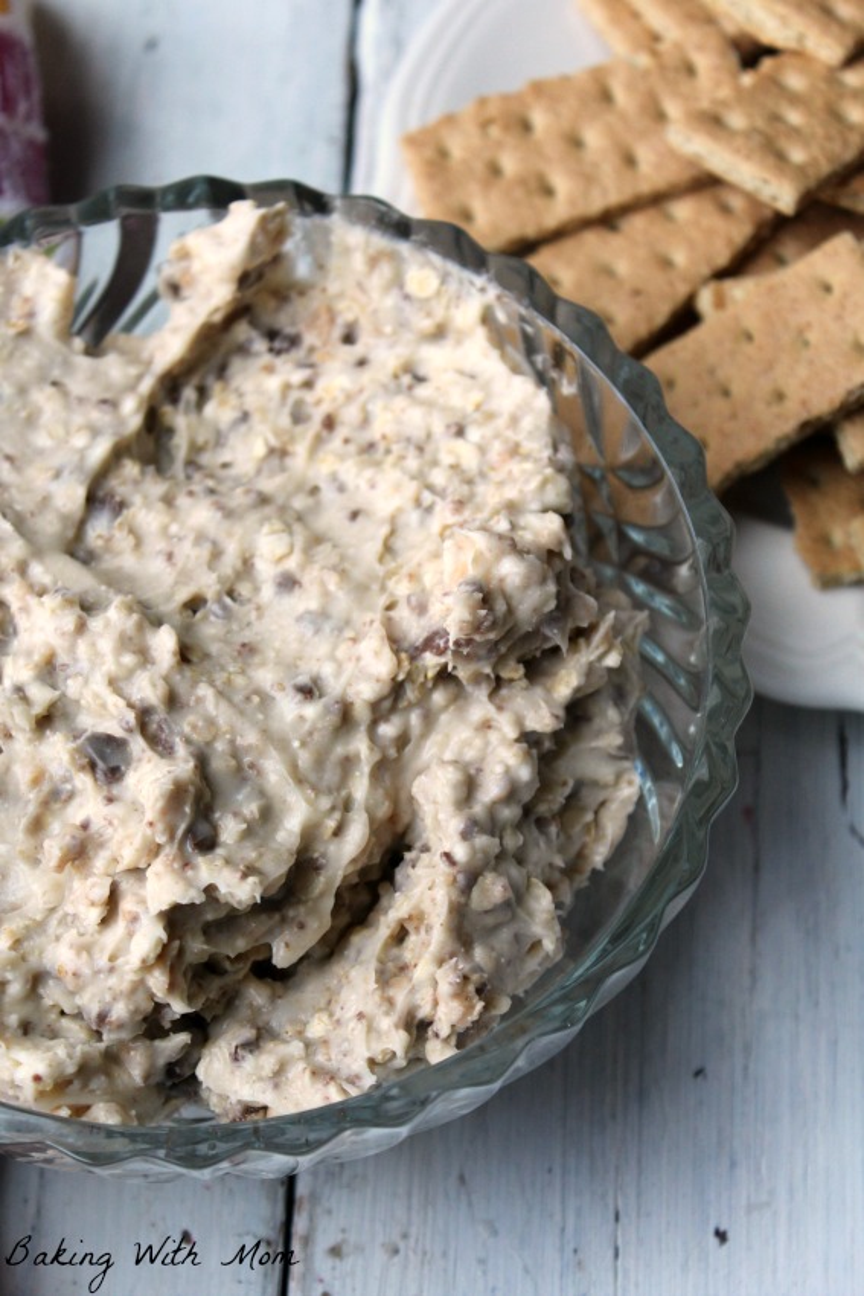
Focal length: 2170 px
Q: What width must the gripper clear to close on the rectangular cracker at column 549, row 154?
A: 0.031 m
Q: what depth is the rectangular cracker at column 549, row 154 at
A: 0.447 m
